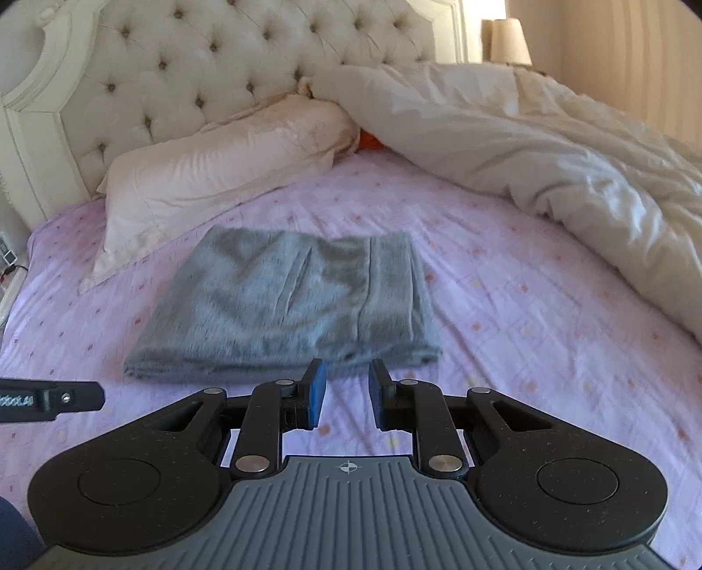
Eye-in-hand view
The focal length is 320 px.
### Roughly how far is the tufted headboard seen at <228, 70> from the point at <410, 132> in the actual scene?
549 millimetres

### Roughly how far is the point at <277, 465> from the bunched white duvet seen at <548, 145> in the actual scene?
491 millimetres

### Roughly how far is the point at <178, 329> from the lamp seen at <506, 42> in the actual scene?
1451 millimetres

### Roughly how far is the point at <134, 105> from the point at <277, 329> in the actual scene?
791 millimetres

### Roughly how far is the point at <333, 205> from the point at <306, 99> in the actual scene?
388 millimetres

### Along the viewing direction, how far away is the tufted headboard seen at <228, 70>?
672 millimetres

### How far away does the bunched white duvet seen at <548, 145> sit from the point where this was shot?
366 millimetres

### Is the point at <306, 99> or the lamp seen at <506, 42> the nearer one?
the point at <306, 99>

